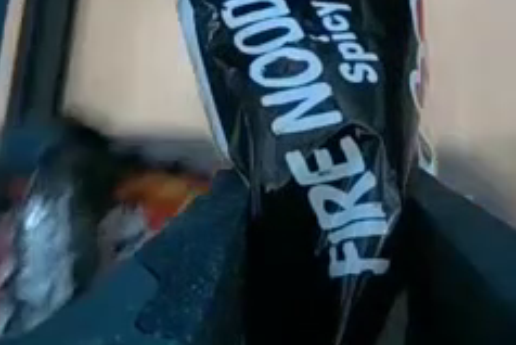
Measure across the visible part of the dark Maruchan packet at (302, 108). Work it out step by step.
True size ≈ 3.1 cm
Edge pixels: (211, 115), (421, 101)
Apparent size = √((421 − 211)² + (115 − 101)²) = 210 px
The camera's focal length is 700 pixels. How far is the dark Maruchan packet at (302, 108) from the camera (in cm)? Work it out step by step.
Distance = focal length × true size ÷ apparent size = 700 × 3.1 ÷ 210 = 10.3 cm
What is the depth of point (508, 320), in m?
0.064
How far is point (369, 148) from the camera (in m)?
0.094
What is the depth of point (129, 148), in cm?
26.4
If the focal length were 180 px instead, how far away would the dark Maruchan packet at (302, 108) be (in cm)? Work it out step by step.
Distance = focal length × true size ÷ apparent size = 180 × 3.1 ÷ 210 = 2.7 cm
